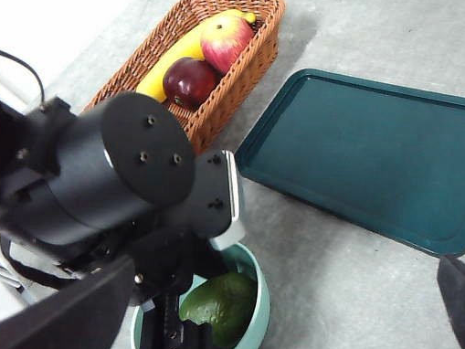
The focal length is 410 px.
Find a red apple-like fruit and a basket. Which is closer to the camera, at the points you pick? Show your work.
Red apple-like fruit: pixel (227, 34), depth ≈ 49.9 cm
Basket: pixel (202, 124), depth ≈ 44.8 cm
Depths: 44.8 < 49.9
Closer to the camera: basket
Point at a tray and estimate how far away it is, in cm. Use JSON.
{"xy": [407, 163], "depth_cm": 39.5}
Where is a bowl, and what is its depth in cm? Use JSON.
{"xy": [238, 258], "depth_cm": 34.9}
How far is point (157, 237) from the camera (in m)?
0.240
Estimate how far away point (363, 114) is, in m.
0.448
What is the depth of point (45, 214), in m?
0.195
